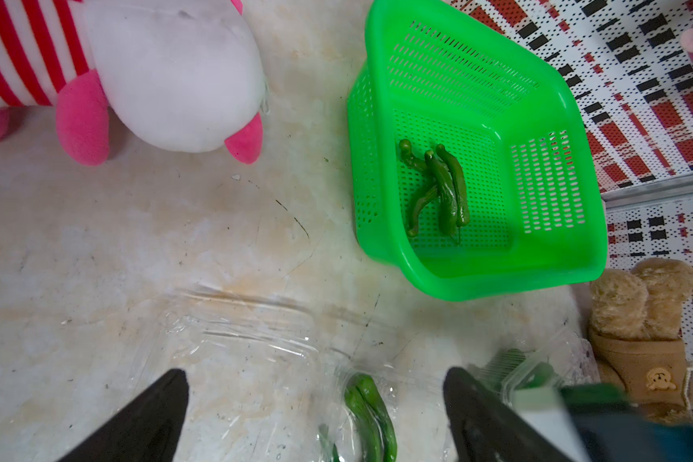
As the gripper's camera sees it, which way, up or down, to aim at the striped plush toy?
up
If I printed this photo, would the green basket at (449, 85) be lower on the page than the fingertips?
no
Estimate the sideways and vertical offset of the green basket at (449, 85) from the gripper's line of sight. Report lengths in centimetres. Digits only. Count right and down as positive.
(17.6, -8.7)
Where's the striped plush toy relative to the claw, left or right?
left
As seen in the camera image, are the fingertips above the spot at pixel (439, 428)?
yes
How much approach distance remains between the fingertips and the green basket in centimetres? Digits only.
32.8
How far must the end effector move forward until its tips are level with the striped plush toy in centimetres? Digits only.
12.2
